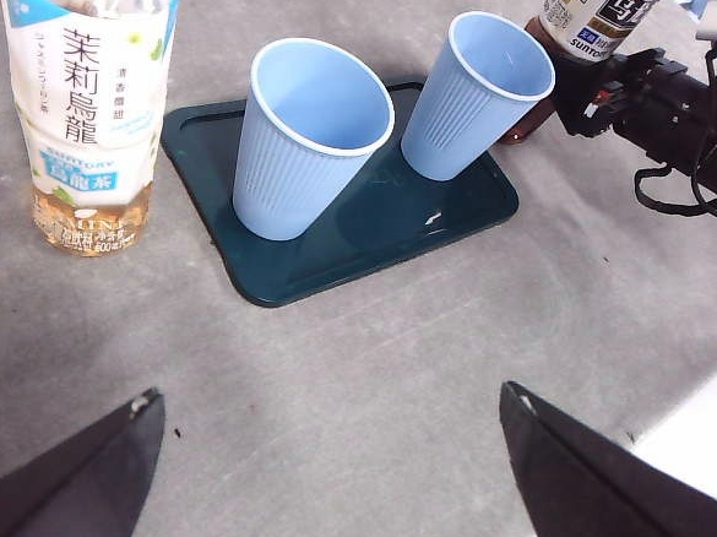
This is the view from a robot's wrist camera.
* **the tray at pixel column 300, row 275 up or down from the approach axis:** Down
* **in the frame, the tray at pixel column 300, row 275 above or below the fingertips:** Above
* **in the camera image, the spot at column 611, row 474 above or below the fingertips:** Below
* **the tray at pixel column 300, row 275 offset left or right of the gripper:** Left: 23 mm
